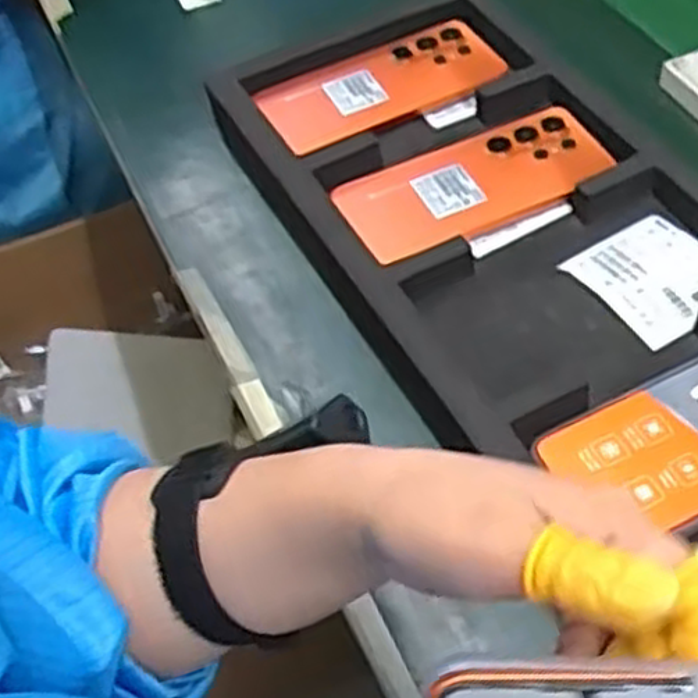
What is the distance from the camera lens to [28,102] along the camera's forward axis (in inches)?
42.11

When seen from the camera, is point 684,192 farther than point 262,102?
No

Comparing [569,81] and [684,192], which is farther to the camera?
[569,81]

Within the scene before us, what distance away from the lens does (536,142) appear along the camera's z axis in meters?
0.613

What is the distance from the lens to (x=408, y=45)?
2.296ft

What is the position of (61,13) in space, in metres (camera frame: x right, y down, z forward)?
(-0.233, -0.274, 0.819)

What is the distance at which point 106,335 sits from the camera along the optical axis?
1.057m

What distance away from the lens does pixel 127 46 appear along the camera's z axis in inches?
32.17

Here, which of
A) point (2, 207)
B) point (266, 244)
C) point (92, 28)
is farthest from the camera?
point (2, 207)

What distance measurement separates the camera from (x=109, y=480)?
0.376m

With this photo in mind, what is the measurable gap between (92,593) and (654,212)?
399 millimetres

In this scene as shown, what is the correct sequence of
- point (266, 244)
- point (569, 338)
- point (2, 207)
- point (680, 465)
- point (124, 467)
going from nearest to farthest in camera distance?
point (124, 467) → point (680, 465) → point (569, 338) → point (266, 244) → point (2, 207)

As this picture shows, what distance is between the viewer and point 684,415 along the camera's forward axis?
461mm

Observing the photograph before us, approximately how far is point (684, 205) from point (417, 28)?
25.5cm

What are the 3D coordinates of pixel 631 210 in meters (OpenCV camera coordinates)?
(0.172, -0.084, 0.571)

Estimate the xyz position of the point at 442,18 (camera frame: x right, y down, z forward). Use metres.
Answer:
(0.070, -0.241, 0.709)

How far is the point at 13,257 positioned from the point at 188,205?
0.402m

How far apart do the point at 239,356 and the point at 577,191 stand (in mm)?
224

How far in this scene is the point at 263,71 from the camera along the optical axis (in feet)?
2.255

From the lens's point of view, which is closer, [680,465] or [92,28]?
[680,465]

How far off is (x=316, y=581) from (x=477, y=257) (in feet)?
0.993

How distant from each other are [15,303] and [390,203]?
551 mm

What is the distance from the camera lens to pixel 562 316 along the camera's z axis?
53.7 cm
